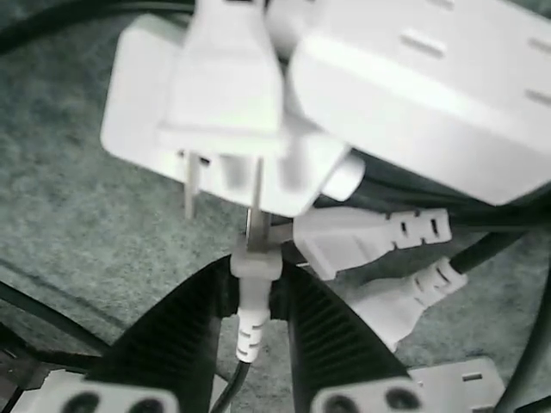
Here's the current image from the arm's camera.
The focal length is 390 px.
Given the point at (x=307, y=373) and the plug at (x=254, y=263), the farther one from the lens is the plug at (x=254, y=263).
Given the point at (x=281, y=167) and the point at (x=397, y=301), the farther one from the lens is the point at (x=397, y=301).
Given the point at (x=207, y=182) and the point at (x=290, y=295), the farther one from the lens is the point at (x=290, y=295).
Given the point at (x=269, y=171) and the point at (x=498, y=28), the farther one from the lens is the point at (x=269, y=171).
The 3D distance between the plug at (x=254, y=263) and the point at (x=498, y=28) comes to 8.2 cm.
